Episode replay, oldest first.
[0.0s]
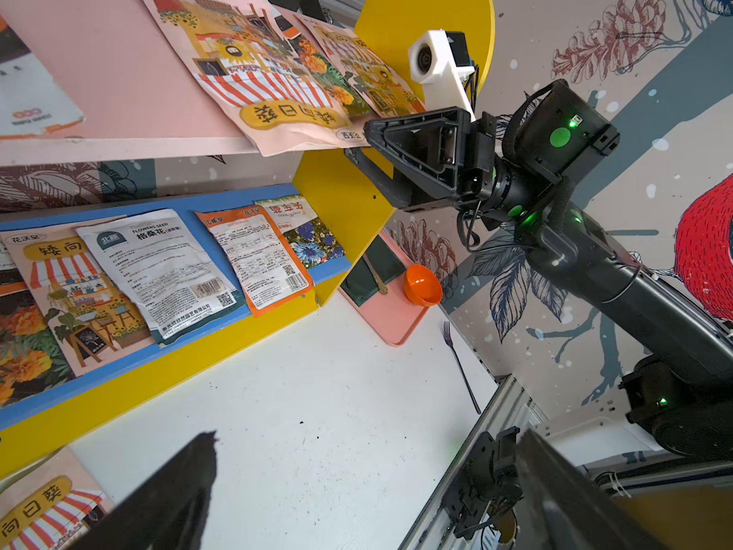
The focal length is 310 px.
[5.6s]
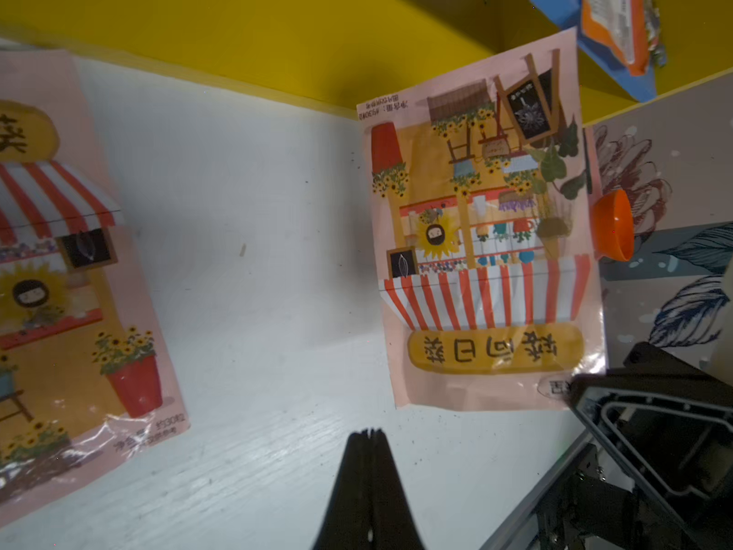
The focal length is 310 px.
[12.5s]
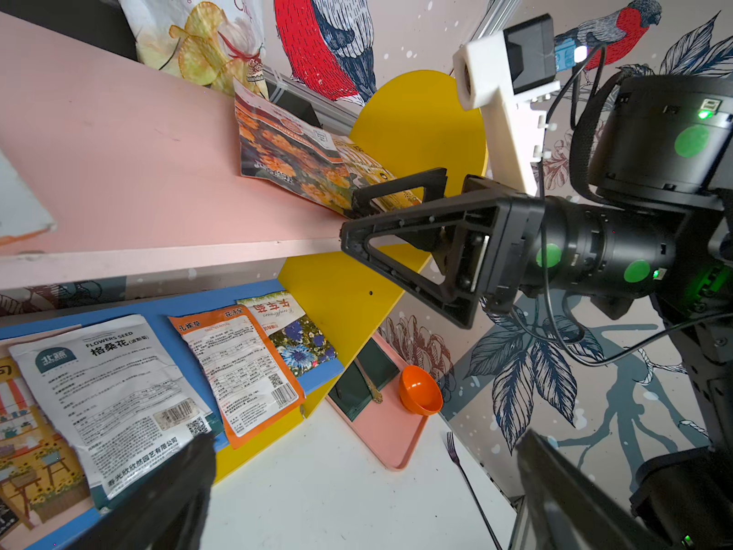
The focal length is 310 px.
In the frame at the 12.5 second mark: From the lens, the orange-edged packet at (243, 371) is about 0.397 m away.
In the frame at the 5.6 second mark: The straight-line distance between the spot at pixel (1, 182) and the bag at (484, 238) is 0.210 m.
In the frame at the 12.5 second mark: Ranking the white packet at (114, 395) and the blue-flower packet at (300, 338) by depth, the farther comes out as the blue-flower packet.
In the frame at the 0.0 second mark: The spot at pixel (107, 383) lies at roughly 0.407 m from the camera.
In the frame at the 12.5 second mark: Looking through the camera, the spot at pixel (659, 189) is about 0.170 m away.
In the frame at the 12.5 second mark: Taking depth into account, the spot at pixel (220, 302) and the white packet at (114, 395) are 0.177 m apart.
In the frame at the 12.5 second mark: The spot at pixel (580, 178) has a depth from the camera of 0.214 m.
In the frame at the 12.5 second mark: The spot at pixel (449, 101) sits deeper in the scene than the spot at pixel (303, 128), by 0.049 m.
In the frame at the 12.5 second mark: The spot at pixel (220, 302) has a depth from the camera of 0.457 m.
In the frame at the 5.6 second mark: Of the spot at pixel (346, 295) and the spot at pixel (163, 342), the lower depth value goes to the spot at pixel (163, 342).
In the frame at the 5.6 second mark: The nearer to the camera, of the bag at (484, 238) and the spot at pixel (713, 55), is the bag at (484, 238).
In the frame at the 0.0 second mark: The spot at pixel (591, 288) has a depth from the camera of 0.292 m.
